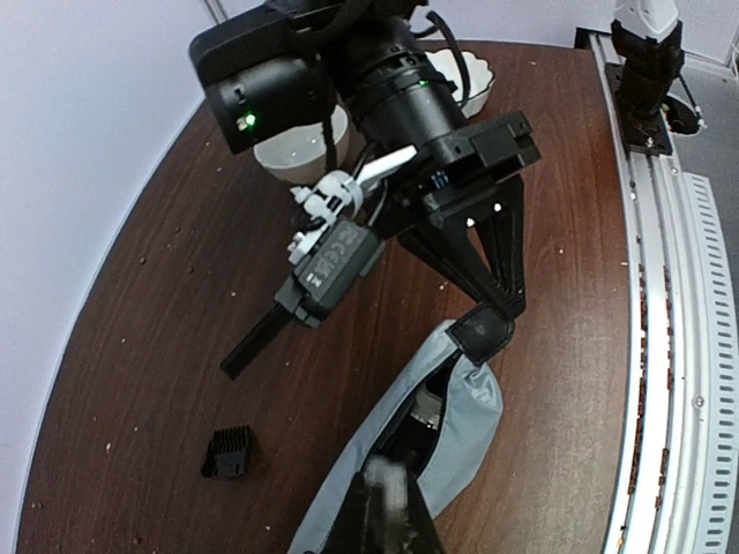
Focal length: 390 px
depth of the black clipper at column 230, row 454 - 0.328 m
true distance the black clipper at column 230, row 454 to the surface at column 382, row 197 - 0.281 m
estimated depth of the surface at column 252, row 14 - 0.157 m
camera-to-surface at column 159, row 506 distance - 0.324 m
the surface at column 590, row 96 range from camera - 0.448 m
the surface at column 452, row 372 distance from lens - 0.213 m
estimated depth of the surface at column 360, row 507 - 0.074 m
